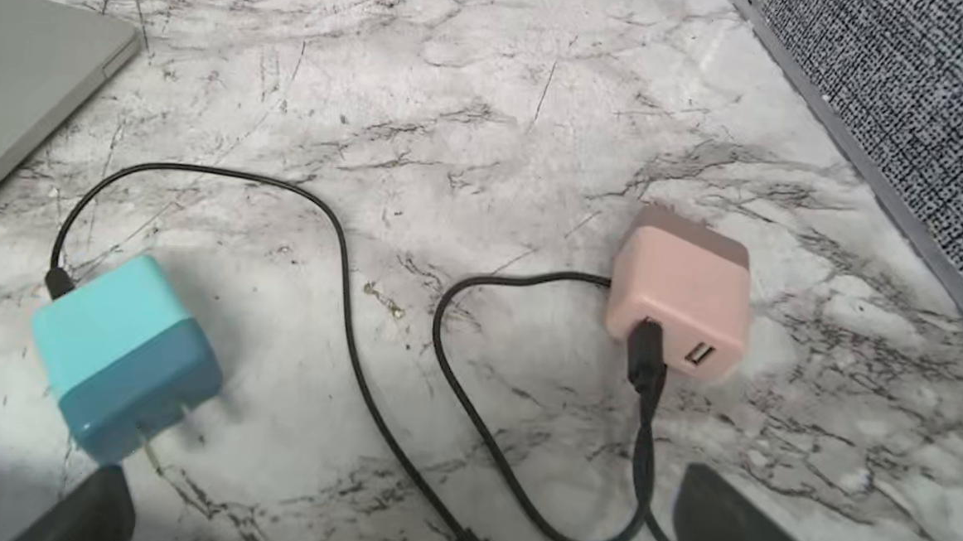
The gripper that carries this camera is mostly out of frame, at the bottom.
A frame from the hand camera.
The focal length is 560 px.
[request] Is the plug located at column 684, row 279 less than 190 millimeters away from the gripper tips or not? (yes/no)
[reply] yes
[request] Is the teal charger less than 70 millimeters away from the gripper tips or not? (yes/no)
[reply] no
